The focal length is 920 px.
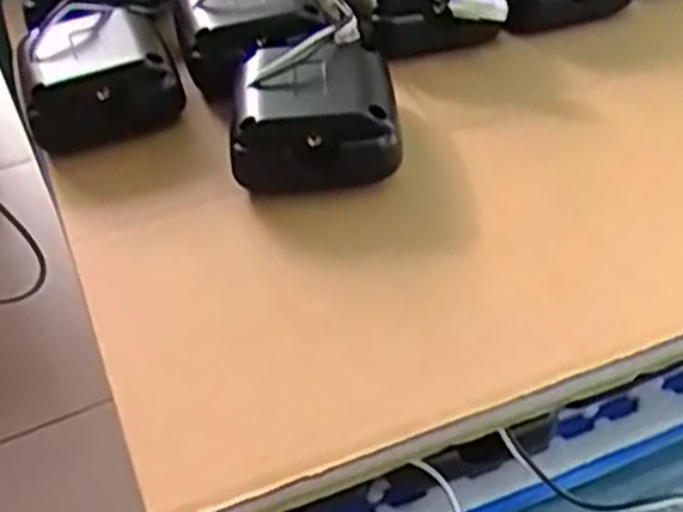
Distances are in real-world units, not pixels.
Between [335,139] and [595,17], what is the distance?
169 mm

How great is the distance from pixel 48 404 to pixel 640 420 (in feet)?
3.49

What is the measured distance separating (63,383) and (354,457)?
3.475ft

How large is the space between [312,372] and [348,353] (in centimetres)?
1.5

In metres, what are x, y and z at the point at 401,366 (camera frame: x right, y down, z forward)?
(0.019, 0.035, 0.292)

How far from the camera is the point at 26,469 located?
133.5cm

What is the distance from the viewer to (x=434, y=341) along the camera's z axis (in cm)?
29.9

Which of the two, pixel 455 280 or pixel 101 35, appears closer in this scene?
pixel 455 280

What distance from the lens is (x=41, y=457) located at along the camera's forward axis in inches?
52.43

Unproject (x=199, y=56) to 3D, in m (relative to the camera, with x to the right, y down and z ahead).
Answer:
(-0.061, -0.086, 0.396)

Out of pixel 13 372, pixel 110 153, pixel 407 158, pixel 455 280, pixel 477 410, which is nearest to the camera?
pixel 477 410

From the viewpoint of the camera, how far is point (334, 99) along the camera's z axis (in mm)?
349

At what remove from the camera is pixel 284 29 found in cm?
40.0

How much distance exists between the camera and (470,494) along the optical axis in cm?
32.3

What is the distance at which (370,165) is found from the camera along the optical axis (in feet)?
1.14

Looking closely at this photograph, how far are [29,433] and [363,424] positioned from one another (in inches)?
44.63

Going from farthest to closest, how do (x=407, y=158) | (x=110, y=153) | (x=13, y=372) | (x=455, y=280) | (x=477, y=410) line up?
(x=13, y=372) → (x=110, y=153) → (x=407, y=158) → (x=455, y=280) → (x=477, y=410)

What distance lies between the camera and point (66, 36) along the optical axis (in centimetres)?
39.7

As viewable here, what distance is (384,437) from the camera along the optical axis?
26.7 centimetres

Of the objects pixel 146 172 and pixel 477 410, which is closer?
pixel 477 410

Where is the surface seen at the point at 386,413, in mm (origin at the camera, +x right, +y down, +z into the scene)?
(14, 47, 275)

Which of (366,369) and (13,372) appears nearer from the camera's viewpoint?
(366,369)

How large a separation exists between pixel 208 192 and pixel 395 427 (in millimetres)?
134
